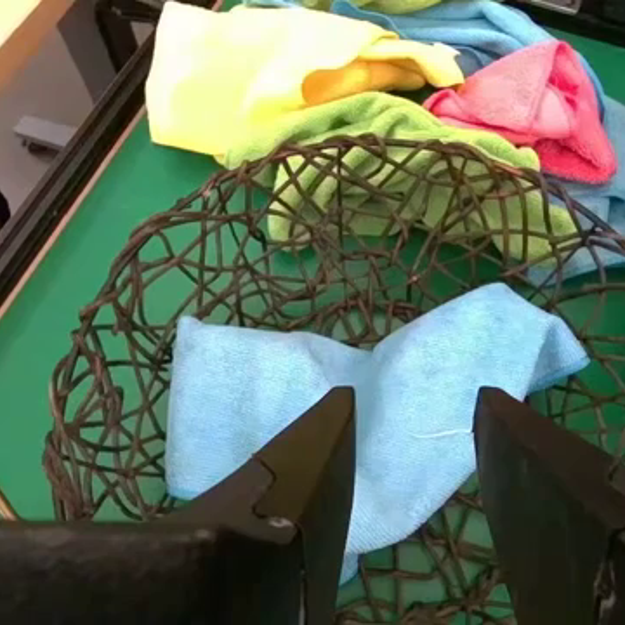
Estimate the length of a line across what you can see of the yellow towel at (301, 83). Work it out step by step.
Real span ≈ 19.7 cm
Endpoints: (148, 77), (417, 88)
Apparent span = √((417 - 148)² + (88 - 77)²) = 269 px
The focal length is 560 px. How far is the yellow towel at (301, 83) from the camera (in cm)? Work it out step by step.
Depth = focal length · real span / apparent span = 560 · 19.7 / 269 = 41.0 cm
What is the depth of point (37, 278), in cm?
39.4
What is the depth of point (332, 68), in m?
0.38
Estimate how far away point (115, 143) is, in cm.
44.8
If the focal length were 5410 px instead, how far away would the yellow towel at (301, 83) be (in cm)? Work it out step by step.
Depth = focal length · real span / apparent span = 5410 · 19.7 / 269 = 396.2 cm
